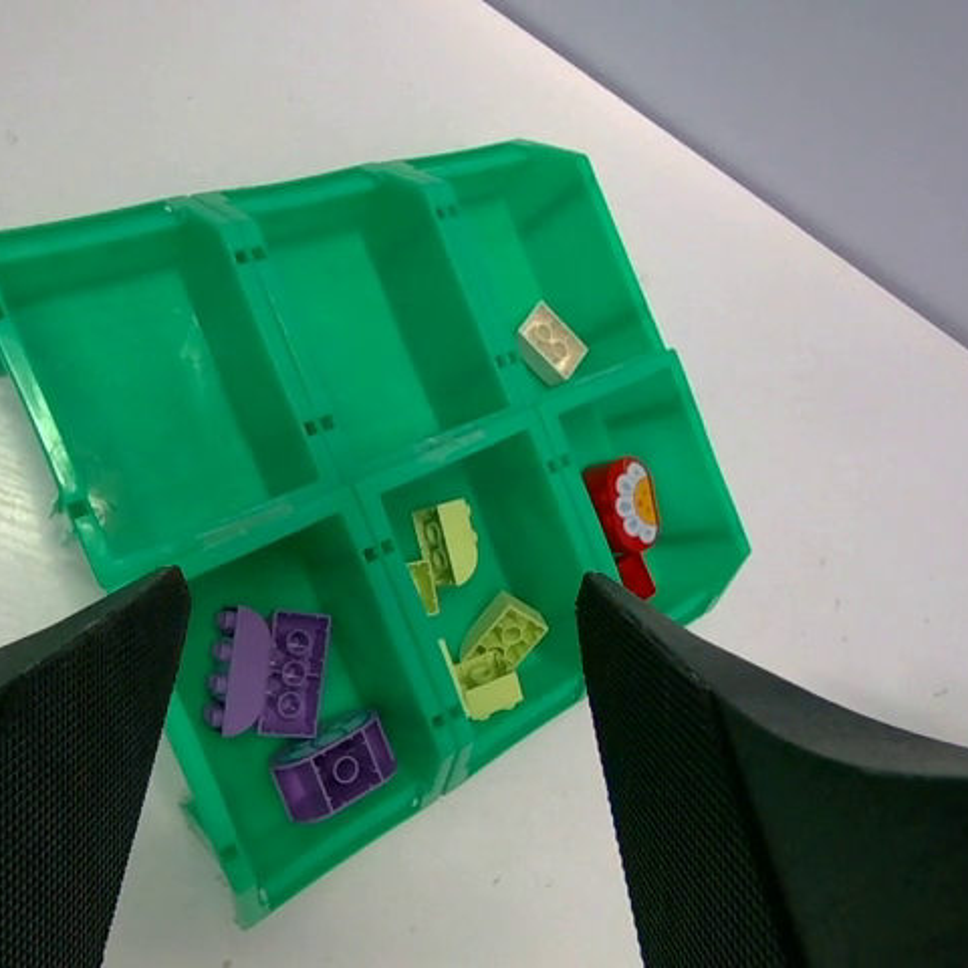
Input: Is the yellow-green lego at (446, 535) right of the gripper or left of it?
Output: right
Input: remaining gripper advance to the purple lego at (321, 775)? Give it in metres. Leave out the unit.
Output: 0.058
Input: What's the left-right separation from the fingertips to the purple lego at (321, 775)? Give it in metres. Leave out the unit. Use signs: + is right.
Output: -0.039
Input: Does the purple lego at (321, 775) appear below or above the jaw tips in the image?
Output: below
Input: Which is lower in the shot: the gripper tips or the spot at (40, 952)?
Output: the spot at (40, 952)
